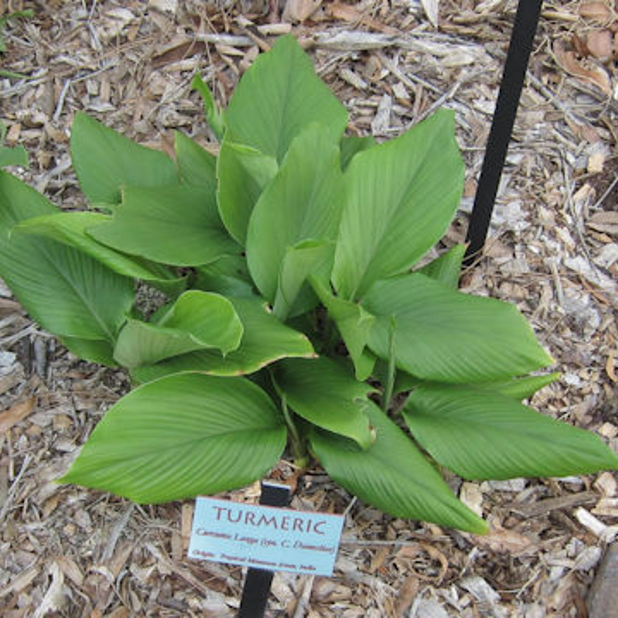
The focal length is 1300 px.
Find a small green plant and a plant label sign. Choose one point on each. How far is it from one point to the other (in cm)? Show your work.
Small green plant: pixel (284, 309), depth ≈ 97.0 cm
Plant label sign: pixel (265, 536), depth ≈ 87.3 cm
Gap across the image ≈ 15.2 cm
Depth gap = 97.0 - 87.3 = 9.7 cm
Straight-line distance = sqrt(gap across the image^2 + depth gap^2) = sqrt(15.2^2 + 9.7^2) = 18.0 cm
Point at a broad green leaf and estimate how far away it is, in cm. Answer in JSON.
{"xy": [500, 436], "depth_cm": 91.7}
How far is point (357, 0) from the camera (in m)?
1.215
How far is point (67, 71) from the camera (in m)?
1.201
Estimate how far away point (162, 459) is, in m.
0.889
